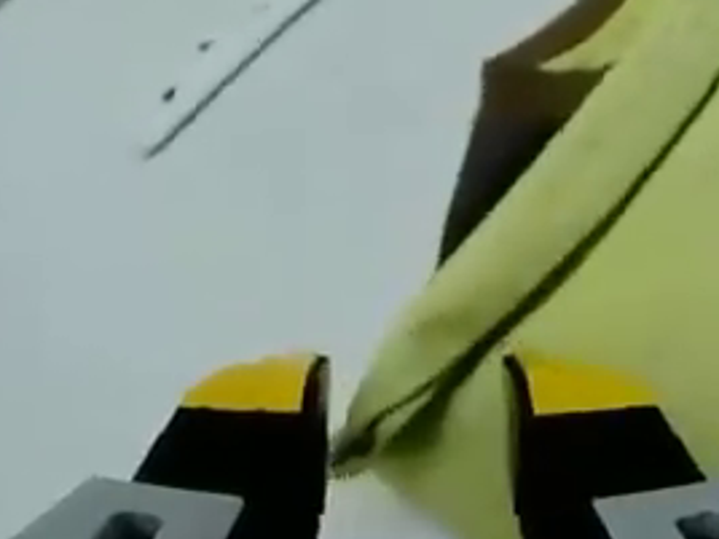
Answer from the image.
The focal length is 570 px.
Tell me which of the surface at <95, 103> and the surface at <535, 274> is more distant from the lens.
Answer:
surface at <95, 103>
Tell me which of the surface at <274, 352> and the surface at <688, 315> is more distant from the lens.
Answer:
surface at <274, 352>
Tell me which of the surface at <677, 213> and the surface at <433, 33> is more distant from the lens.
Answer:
surface at <433, 33>
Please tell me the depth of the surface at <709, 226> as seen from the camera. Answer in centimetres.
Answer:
12.7
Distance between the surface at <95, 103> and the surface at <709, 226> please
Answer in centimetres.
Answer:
32.8
